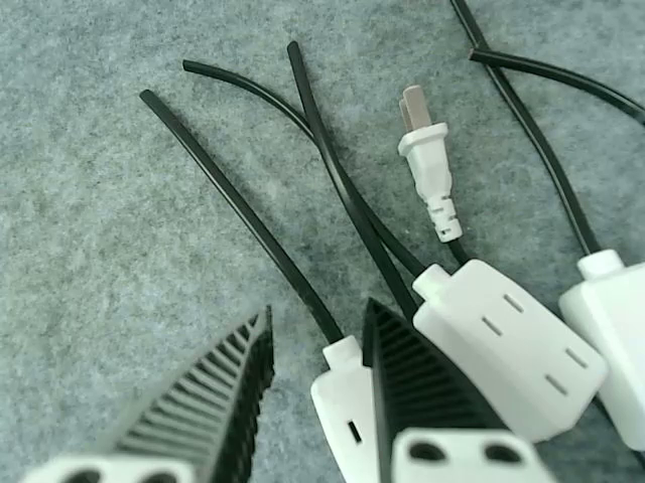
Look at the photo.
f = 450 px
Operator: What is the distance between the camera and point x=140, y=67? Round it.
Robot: 0.20m
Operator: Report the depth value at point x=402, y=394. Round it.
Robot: 0.09m
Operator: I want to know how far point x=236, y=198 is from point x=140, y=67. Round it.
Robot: 0.08m
